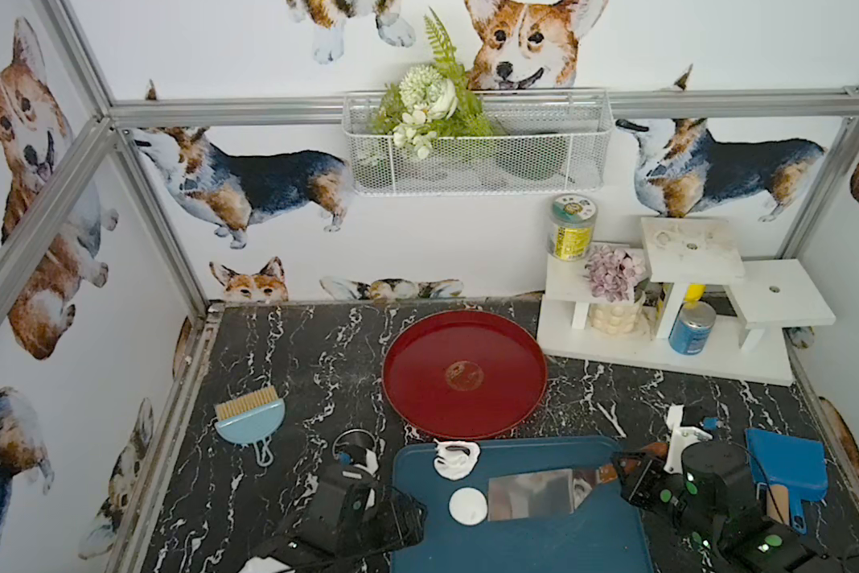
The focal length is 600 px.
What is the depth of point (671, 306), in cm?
108.2
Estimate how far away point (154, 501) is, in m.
0.982
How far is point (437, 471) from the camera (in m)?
0.978
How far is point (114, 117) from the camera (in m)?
0.934
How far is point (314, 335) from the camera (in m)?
1.191
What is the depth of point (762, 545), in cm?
61.3
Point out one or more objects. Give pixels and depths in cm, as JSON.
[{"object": "white tiered shelf stand", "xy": [688, 299], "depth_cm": 108.9}, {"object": "blue bottle yellow cap", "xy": [692, 327], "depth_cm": 108.0}, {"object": "purple flower pot", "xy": [618, 277], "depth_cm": 96.7}, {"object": "round red tray", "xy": [464, 373], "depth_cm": 111.9}, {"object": "yellow green can", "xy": [572, 218], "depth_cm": 102.5}, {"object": "artificial green white plant", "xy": [428, 101], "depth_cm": 80.7}]
